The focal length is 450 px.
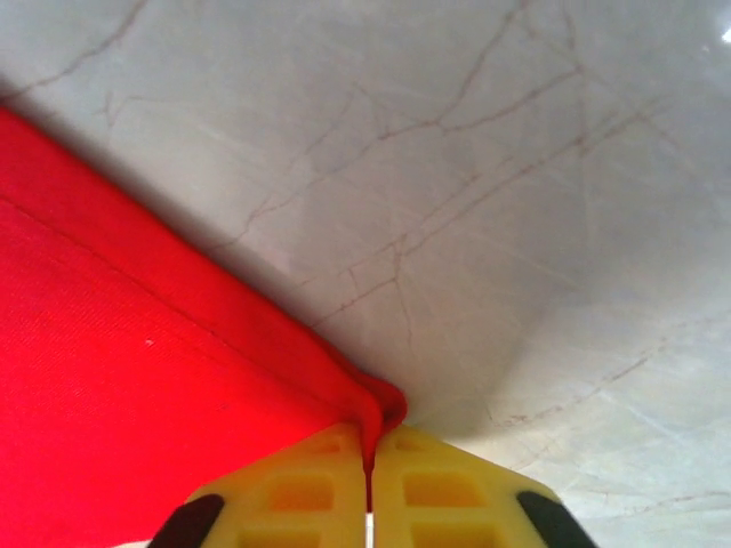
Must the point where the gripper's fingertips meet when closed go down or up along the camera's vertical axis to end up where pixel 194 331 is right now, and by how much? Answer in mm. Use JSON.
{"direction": "up", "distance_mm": 26}

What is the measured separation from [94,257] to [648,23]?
0.235 feet

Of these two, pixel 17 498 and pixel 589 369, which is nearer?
pixel 589 369

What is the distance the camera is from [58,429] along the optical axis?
9.8cm

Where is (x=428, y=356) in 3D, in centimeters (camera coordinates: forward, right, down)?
(7.3, 1.1, 1.3)

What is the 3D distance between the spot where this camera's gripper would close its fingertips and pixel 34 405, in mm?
70

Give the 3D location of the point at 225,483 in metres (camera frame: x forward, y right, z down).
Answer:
(0.066, -0.020, 0.031)

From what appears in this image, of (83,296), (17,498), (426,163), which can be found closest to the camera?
(426,163)

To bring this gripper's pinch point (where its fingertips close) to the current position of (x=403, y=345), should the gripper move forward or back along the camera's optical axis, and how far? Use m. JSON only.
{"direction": "back", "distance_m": 0.021}

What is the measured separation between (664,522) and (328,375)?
8.4cm

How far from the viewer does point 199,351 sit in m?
0.075

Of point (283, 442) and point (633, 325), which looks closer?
point (633, 325)

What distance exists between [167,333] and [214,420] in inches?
0.94

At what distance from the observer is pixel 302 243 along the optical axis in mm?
61

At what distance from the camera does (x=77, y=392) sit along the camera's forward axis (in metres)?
0.088

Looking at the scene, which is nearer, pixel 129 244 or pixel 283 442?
pixel 129 244

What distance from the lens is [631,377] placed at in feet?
0.222

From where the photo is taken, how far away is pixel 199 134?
0.172ft

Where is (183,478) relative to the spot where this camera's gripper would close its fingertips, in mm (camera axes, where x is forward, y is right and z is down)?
(12, -43, 13)

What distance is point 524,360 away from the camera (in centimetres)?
6.9

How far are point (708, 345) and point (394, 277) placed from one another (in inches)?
1.73

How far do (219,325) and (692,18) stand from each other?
0.220ft

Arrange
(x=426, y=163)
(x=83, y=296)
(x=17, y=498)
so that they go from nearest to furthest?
(x=426, y=163) → (x=83, y=296) → (x=17, y=498)

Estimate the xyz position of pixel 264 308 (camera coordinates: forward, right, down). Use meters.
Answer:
(0.068, -0.015, 0.005)

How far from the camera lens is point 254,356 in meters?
0.074

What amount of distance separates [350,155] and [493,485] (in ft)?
0.165

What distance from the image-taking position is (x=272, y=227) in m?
0.060
